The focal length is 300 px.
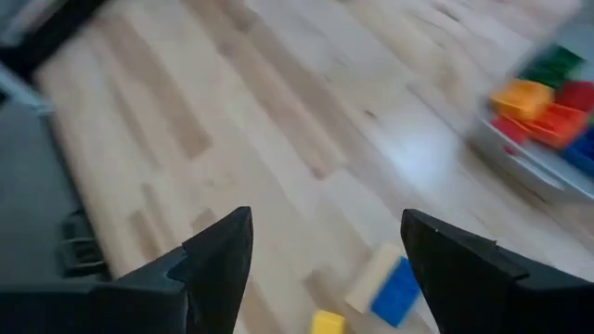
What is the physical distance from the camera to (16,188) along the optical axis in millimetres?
535

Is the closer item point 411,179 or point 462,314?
point 462,314

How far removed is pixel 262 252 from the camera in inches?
14.81

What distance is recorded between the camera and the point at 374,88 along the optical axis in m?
0.380

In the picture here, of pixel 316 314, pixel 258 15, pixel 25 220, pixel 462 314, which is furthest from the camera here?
pixel 25 220

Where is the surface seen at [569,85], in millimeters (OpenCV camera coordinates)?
(269, -84, 299)

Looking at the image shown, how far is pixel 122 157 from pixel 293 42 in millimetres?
328

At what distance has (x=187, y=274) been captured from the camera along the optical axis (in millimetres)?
61

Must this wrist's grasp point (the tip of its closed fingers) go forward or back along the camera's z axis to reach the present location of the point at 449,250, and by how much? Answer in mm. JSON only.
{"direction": "back", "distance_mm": 32}

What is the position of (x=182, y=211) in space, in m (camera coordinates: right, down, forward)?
(-0.169, 0.061, 0.426)

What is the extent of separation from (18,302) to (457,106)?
385 millimetres

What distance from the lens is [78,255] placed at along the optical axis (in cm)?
41.0

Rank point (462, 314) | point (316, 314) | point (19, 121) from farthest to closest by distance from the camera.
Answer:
point (19, 121), point (316, 314), point (462, 314)

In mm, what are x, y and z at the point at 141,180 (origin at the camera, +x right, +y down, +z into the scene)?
(-246, 17, 461)

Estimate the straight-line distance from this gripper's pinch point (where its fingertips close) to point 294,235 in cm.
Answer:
26.7

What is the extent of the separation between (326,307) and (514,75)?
0.316m

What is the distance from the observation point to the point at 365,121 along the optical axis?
0.374 meters

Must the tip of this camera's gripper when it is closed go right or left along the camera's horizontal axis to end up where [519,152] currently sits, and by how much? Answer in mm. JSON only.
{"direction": "right", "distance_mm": 174}

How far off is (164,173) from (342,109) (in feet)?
0.912

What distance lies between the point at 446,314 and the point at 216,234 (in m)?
0.066

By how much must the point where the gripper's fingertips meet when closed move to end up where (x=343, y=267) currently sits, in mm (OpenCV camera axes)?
(38, 93, 233)

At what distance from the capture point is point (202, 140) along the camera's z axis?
17.42 inches

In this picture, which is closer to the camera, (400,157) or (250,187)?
(400,157)

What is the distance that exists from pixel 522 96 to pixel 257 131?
30.5 cm

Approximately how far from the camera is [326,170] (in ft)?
1.230

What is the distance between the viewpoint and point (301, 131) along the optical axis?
1.304 ft

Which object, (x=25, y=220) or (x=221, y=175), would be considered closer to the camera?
(x=221, y=175)
